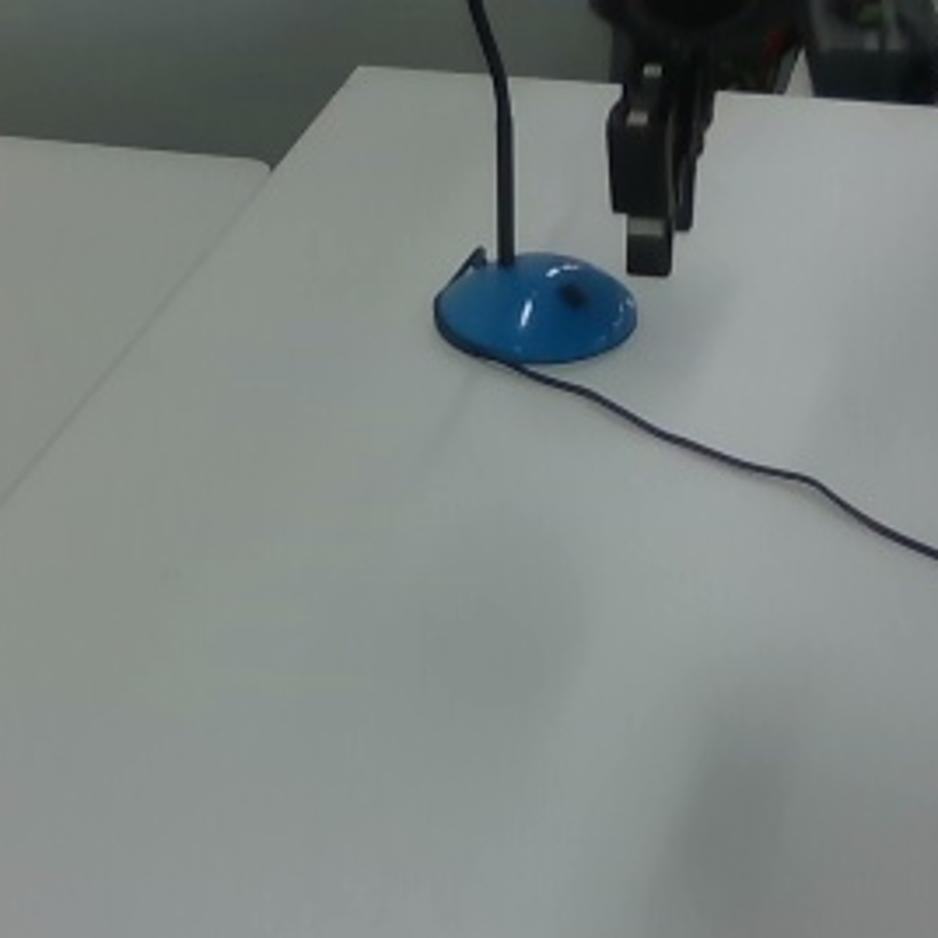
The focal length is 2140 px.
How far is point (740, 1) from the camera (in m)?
0.95
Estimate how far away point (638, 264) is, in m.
1.03
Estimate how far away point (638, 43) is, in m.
0.96
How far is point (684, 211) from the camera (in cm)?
106.4
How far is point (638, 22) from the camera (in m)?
0.95
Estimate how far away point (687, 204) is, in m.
1.06
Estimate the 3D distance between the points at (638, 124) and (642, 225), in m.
0.07
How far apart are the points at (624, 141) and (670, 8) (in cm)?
6.0
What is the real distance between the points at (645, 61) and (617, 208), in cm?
6.8
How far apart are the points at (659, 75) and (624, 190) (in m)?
0.05
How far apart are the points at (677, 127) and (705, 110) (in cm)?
3.8
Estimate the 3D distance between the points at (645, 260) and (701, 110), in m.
0.08
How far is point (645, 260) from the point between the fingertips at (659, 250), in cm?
3.5
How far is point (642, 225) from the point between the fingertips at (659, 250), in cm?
4.5
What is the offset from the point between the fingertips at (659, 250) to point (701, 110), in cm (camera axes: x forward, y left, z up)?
-3.6, -1.3, 6.0
